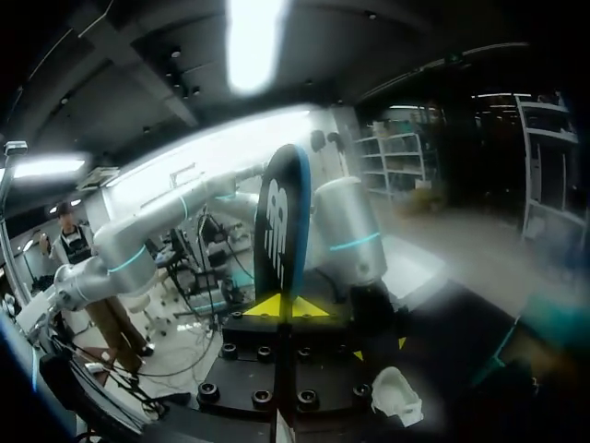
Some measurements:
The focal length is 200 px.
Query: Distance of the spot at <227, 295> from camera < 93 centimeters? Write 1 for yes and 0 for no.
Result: 0
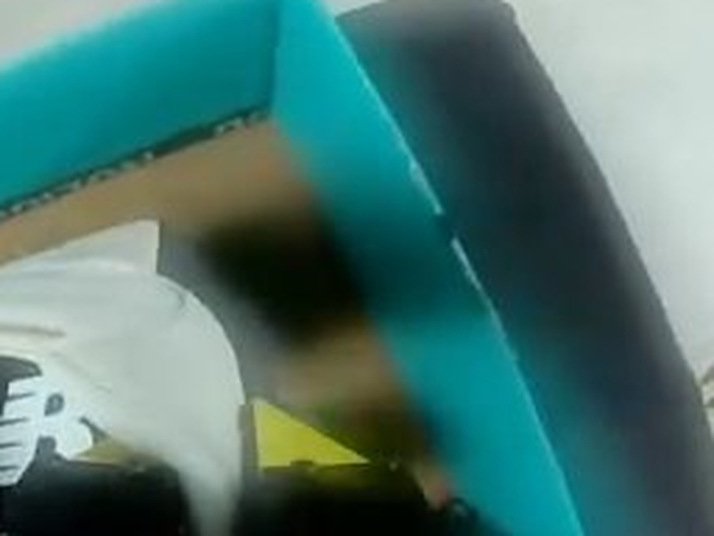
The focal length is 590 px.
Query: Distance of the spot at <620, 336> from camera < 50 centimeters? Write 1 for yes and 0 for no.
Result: 1
